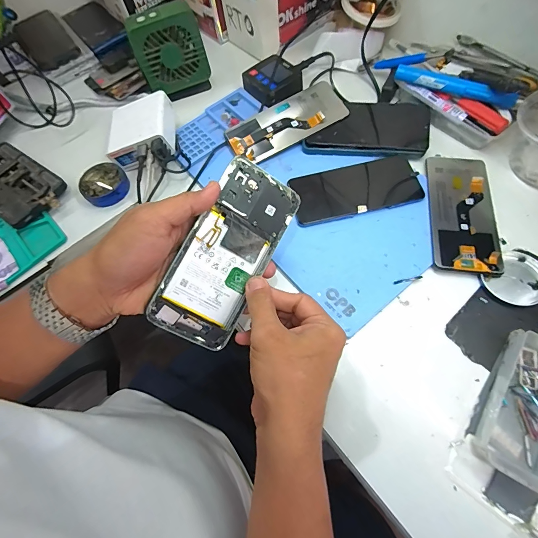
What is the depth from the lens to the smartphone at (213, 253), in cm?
29.1
